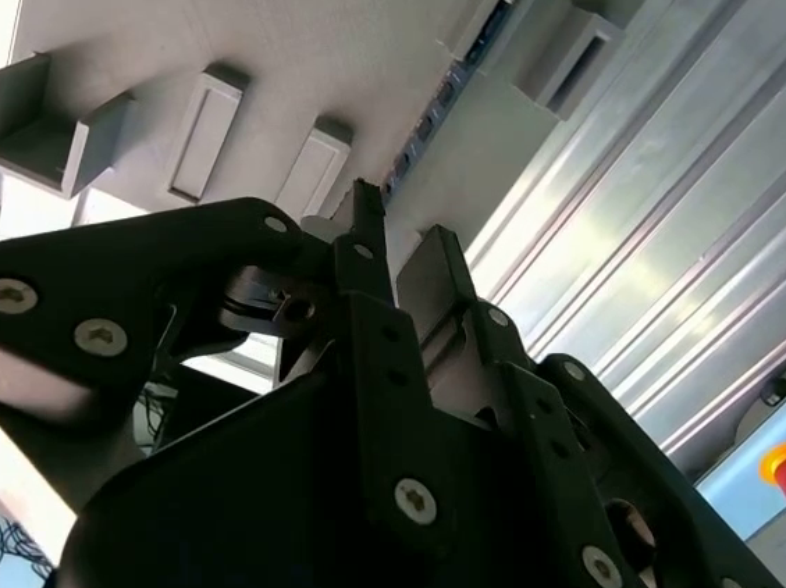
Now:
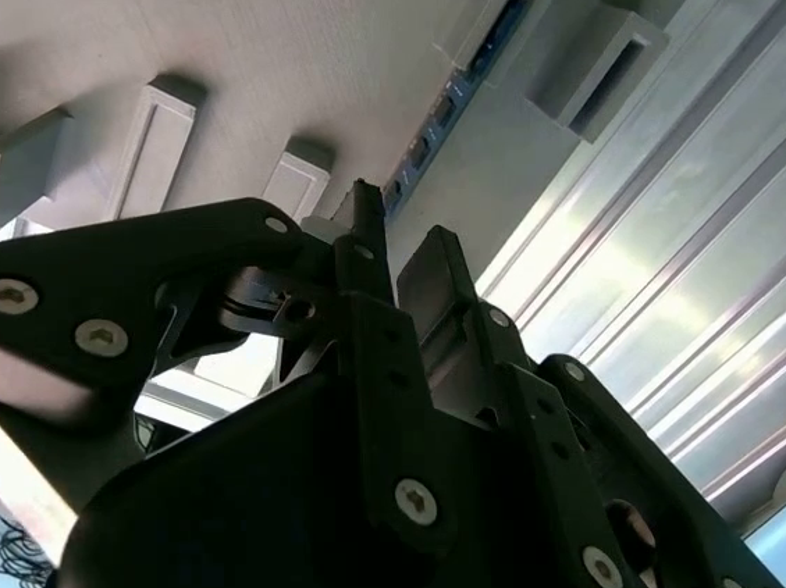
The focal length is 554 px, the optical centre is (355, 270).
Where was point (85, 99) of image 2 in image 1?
[148, 84]
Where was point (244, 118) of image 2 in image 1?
[278, 101]
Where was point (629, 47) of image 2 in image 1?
[594, 42]
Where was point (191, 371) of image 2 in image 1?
hidden
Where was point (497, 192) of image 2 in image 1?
[489, 164]
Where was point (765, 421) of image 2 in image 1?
[726, 372]
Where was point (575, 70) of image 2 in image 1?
[551, 61]
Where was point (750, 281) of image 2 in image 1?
[707, 244]
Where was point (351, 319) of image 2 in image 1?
on the gripper
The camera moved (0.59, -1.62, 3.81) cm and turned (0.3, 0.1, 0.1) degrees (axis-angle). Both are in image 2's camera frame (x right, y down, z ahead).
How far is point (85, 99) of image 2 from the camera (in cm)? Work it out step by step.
In image 1: (148, 84)
Lens distortion: small
Without the rotation = (148, 84) rotated by (-0.3, -0.1, -0.1) degrees = (147, 87)
Parallax in x = 147 - 85 = 62 px
Pixels from centre = 147 - 355 = -208 px
Depth = (focal length × move right - pixels from centre × move ahead) / parallax = (554 × 0.59 - (-208) × 3.81) / 62 = (326.86 - (-792.48)) / 62 = 1119.34 / 62 = 18.1 cm
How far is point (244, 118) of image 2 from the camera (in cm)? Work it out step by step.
In image 1: (278, 101)
Lens distortion: small
Without the rotation = (278, 101) rotated by (-0.3, -0.1, -0.1) degrees = (277, 104)
Parallax in x = 277 - 244 = 33 px
Pixels from centre = 277 - 355 = -78 px
Depth = (focal length × move right - pixels from centre × move ahead) / parallax = (554 × 0.59 - (-78) × 3.81) / 33 = (326.86 - (-297.18)) / 33 = 624.04 / 33 = 18.9 cm
